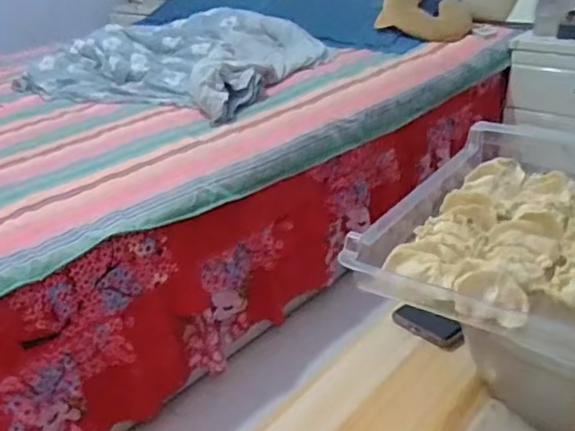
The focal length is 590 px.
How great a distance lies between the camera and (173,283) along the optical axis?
3.838 ft

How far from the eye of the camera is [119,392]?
1.12m

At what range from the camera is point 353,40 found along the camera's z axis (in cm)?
211.5

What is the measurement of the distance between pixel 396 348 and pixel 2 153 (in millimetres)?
1107

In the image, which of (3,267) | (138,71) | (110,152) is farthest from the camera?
(138,71)

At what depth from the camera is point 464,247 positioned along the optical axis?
0.59 m

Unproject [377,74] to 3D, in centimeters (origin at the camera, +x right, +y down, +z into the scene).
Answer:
(25.5, -40.8, 173.7)

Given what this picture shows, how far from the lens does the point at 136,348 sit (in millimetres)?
1129

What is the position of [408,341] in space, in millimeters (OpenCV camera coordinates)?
(132, 140, 680)

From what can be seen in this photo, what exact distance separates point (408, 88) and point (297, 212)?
0.51 m

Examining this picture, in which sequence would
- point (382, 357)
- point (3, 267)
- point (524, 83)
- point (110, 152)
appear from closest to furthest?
point (382, 357), point (3, 267), point (110, 152), point (524, 83)

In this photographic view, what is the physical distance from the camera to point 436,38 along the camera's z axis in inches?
80.30

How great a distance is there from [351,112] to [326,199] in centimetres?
23.1

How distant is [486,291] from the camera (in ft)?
1.66

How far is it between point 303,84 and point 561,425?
4.245 feet

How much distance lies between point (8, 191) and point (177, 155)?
14.48 inches

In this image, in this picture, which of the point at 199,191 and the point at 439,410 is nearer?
the point at 439,410

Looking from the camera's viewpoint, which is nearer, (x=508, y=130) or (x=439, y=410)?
(x=439, y=410)

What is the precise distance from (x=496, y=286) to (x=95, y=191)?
0.85 meters

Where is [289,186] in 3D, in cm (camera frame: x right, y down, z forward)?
(0.1, -6.8, 136.6)

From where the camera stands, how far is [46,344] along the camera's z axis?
98.1 cm

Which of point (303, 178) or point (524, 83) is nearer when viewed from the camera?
point (303, 178)

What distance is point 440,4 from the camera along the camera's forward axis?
2204 mm
